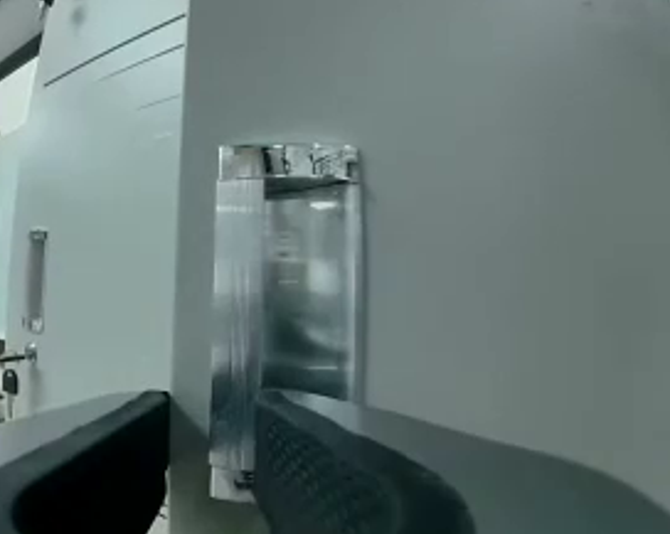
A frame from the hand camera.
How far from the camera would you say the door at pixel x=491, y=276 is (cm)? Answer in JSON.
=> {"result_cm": 13.3}
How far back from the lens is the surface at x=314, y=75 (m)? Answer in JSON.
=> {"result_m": 0.116}
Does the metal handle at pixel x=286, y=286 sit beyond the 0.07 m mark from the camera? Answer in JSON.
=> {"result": true}
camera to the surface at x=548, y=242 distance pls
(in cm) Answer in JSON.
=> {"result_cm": 13.7}
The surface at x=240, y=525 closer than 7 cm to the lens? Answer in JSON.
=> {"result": false}
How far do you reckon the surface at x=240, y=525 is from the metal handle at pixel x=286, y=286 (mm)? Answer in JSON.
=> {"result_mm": 83}
